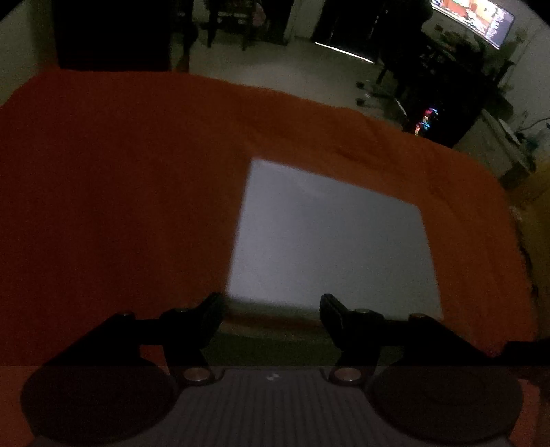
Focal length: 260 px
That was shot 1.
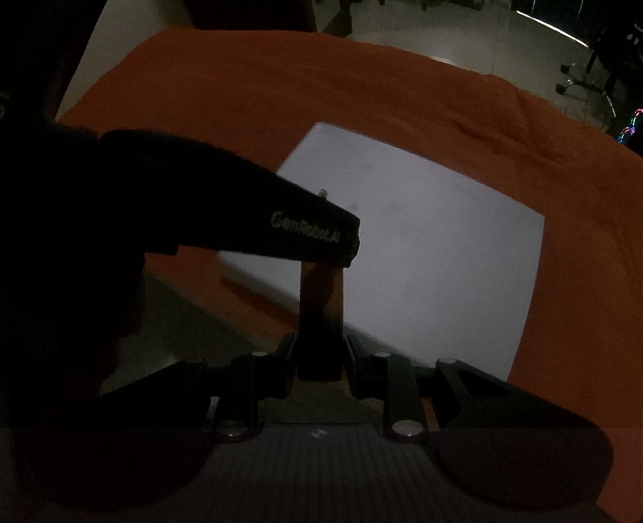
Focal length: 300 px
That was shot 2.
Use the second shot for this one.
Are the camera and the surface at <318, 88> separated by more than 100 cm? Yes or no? No
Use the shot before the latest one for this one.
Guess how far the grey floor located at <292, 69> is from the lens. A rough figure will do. 174 cm
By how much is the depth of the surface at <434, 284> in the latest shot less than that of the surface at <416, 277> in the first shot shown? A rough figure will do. 6 cm
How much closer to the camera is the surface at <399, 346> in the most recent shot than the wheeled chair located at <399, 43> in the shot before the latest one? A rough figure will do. 98 cm
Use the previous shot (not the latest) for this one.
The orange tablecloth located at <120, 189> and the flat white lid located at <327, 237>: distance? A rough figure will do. 36 cm
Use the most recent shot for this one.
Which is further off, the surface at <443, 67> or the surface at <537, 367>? The surface at <443, 67>
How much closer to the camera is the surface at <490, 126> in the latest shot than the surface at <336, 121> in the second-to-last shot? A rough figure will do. 17 cm
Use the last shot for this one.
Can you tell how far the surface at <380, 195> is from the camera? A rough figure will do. 38 cm
